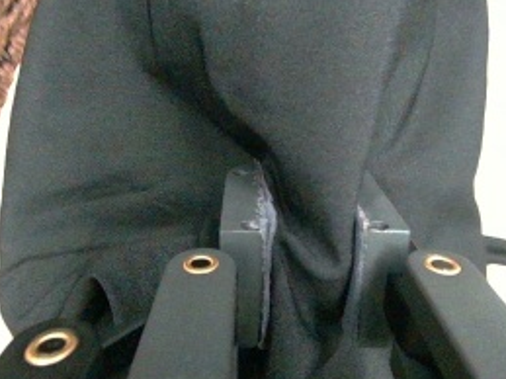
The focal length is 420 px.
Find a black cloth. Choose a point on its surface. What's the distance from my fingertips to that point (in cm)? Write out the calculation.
Where the fingertips would meet: pixel (296, 192), depth ~ 11.2 cm
Black cloth: pixel (282, 49), depth ~ 8.0 cm
Ahead = object depth - fingertip depth = 8.0 - 11.2 = -3.2 cm
Right of the fingertips ~ -0.6 cm
Down from the fingertips ~ -2.9 cm
Straight-line distance = sqrt(ahead**2 + right**2 + down**2) = sqrt((-3.2)**2 + (-0.6)**2 + (-2.9)**2) = 4.4 cm
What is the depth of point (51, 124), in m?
0.14
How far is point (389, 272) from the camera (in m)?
0.07
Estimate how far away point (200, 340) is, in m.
0.06
